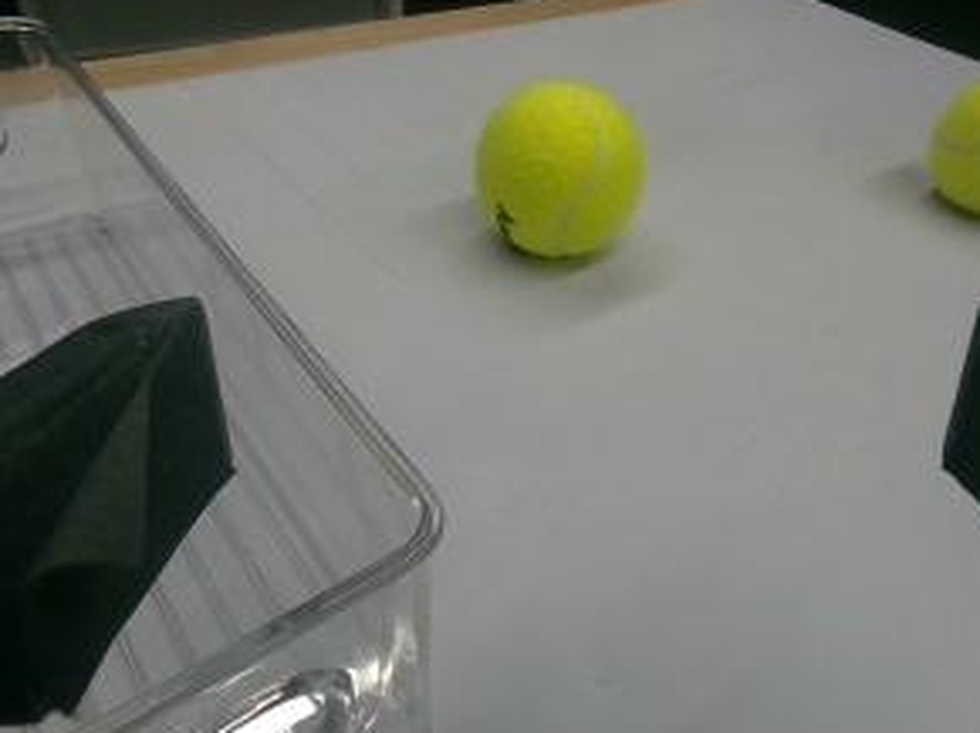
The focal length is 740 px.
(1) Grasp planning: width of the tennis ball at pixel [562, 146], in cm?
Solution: 6 centimeters.
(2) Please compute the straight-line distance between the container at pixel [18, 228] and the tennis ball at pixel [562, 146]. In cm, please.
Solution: 21 centimeters.
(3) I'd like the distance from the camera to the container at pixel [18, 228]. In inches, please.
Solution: 11 inches.
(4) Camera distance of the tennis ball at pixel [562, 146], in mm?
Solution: 261 millimeters.
